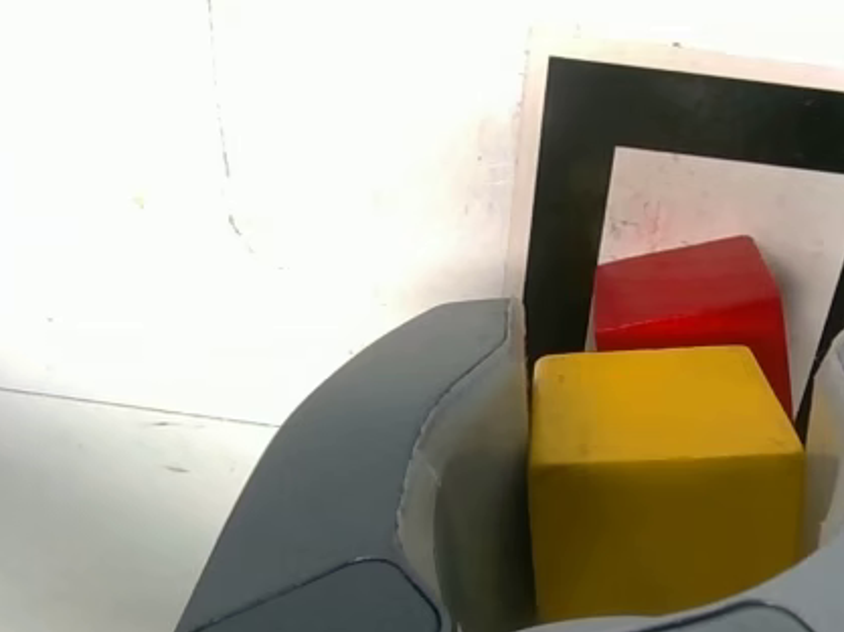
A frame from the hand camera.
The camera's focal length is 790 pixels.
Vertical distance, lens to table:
194 mm
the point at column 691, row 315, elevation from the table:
47 mm
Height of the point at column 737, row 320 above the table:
48 mm
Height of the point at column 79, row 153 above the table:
0 mm
